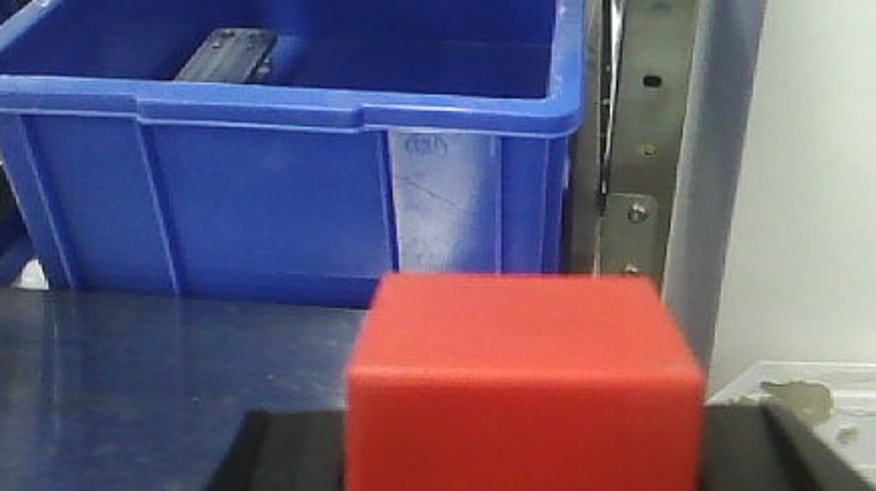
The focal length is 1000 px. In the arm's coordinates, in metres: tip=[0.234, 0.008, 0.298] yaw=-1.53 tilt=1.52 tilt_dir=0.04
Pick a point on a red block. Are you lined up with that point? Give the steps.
Red block: at (524, 441)
Spot straight below the gripper: (508, 457)
Offset right in the image: about 0.001 m
Offset up in the image: about -0.025 m
Image right, in the arm's axes = (cos(yaw), sin(yaw)) = (cos(-1.53), sin(-1.53)) = (0.041, -0.999)
Image up, in the arm's axes = (-sin(yaw), cos(yaw)) = (0.999, 0.041)
Move = offset right * image right + offset up * image up = 0.001 * (0.041, -0.999) + (-0.025) * (0.999, 0.041) = (-0.025, -0.002) m
Goal = tip + move = (0.234, 0.008) + (-0.025, -0.002) = (0.209, 0.006) m
Distance to move = sqrt((-0.025)^2 + (-0.002)^2) = 0.025 m
Lined up (within 0.02 m)? 0.025 >= 0.02, so no
